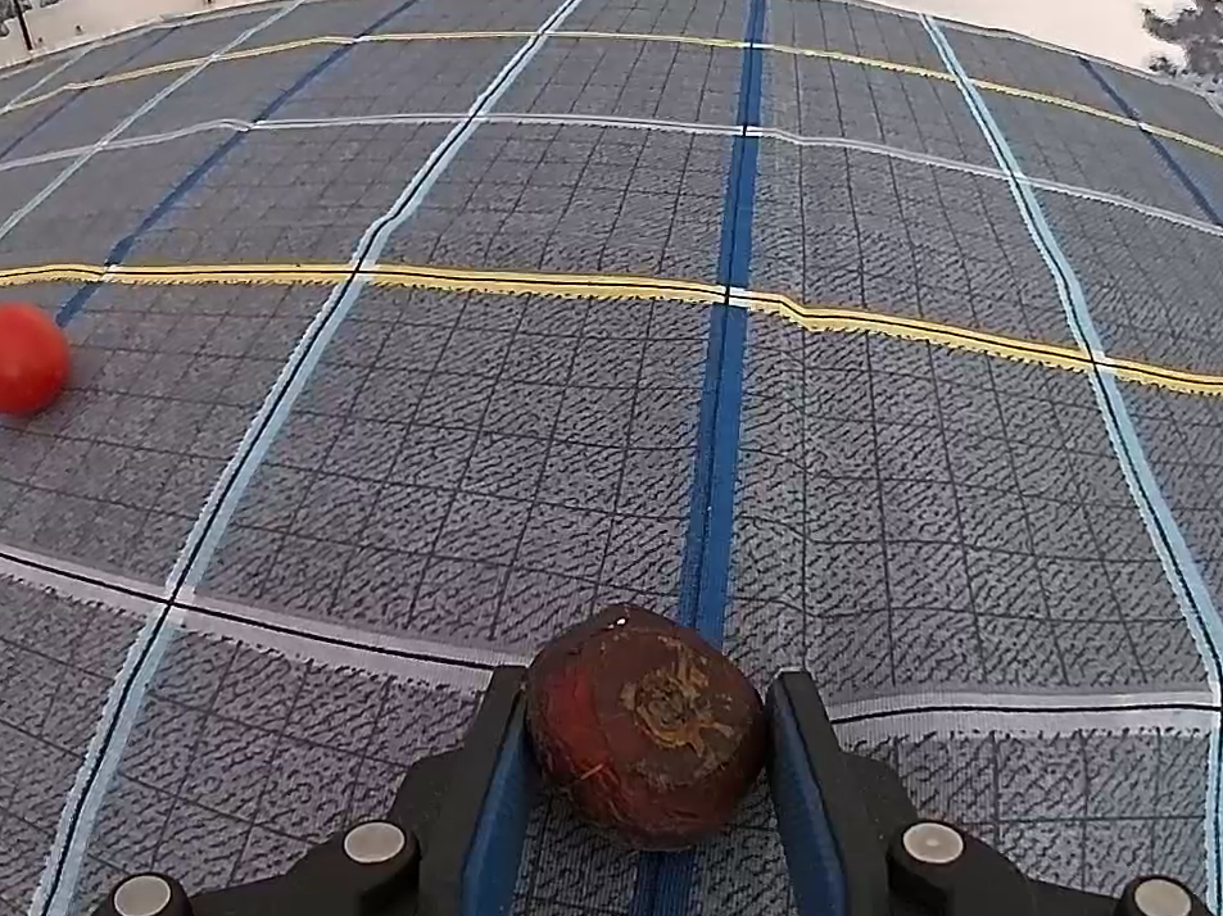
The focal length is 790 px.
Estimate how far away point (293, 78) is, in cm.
31.6
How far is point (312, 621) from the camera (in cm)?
13.6
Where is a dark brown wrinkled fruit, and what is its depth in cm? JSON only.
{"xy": [647, 740], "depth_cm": 10.0}
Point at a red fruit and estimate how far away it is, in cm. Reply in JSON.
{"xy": [14, 358], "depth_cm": 15.7}
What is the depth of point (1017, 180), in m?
0.26
